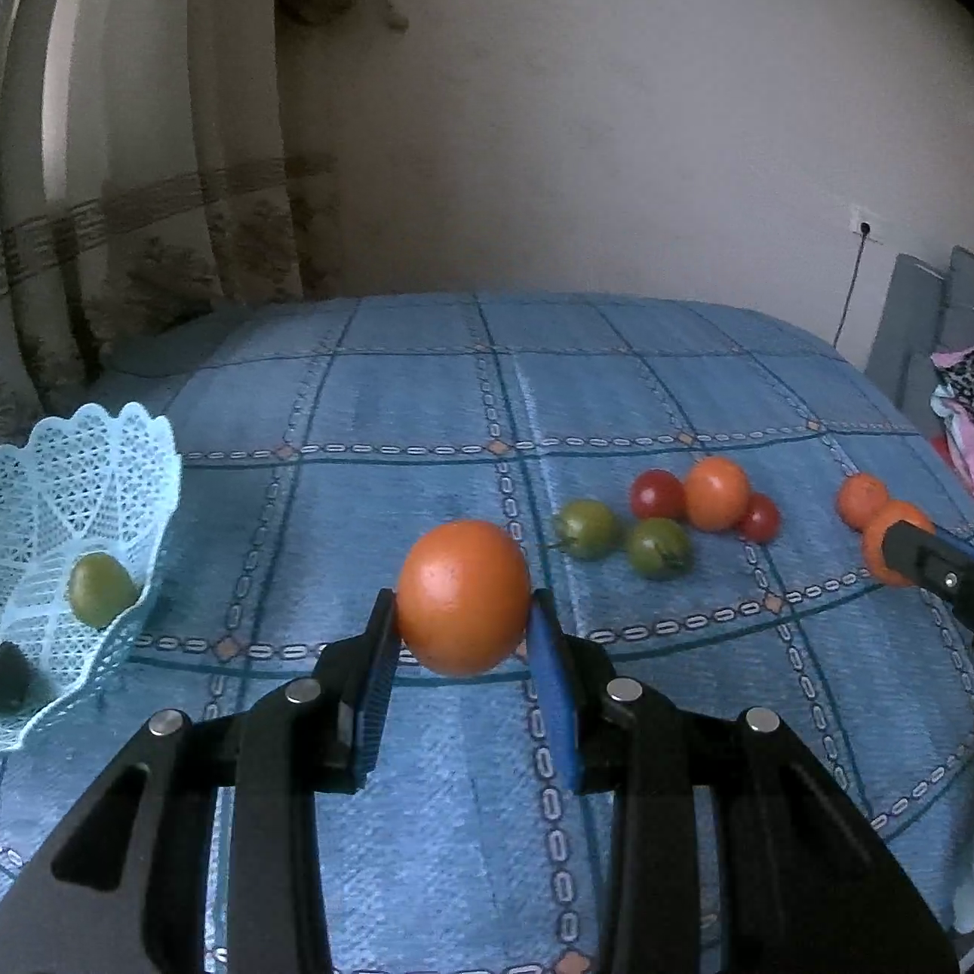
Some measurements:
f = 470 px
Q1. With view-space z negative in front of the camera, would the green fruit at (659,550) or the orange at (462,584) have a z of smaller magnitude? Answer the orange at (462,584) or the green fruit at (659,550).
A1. the orange

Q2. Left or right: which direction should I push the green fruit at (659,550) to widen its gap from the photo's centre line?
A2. right

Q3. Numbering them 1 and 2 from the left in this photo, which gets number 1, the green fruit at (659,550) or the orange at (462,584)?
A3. the orange

